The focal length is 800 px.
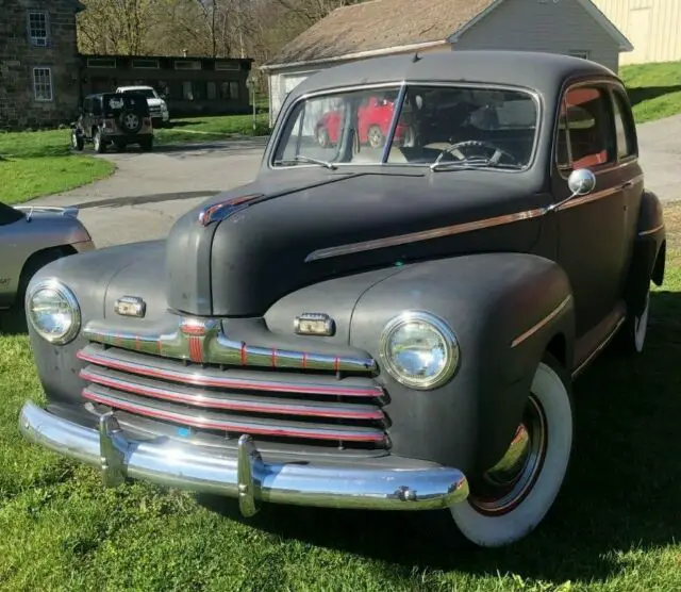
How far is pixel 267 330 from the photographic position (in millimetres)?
2693

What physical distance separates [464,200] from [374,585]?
1533 mm

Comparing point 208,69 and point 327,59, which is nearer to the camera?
point 327,59

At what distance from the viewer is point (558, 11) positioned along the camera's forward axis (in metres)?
25.4

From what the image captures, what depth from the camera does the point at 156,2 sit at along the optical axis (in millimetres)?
45969

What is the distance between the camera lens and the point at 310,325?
263 cm

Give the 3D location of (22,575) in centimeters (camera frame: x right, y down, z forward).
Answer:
(-114, 100, 288)

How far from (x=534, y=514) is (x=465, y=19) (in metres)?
22.7

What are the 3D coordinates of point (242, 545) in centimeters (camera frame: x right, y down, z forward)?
(-37, 95, 305)

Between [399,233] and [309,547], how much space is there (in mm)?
1237

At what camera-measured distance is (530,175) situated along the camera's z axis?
3.57m

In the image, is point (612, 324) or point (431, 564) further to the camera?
point (612, 324)

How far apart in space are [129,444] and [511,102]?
7.58 ft

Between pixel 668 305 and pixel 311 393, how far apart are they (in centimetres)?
469

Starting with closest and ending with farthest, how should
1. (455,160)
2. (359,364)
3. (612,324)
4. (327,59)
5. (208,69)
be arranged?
1. (359,364)
2. (455,160)
3. (612,324)
4. (327,59)
5. (208,69)

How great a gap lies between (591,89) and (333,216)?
1973mm

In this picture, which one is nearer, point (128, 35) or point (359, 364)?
point (359, 364)

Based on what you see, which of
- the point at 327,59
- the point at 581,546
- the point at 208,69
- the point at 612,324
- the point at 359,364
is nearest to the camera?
the point at 359,364

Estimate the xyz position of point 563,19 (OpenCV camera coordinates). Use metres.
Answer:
(7.10, -8.79, 25.55)

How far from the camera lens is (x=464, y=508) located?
2.80m

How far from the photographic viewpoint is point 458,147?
3738mm

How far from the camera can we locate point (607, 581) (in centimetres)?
275

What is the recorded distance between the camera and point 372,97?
3.99 m
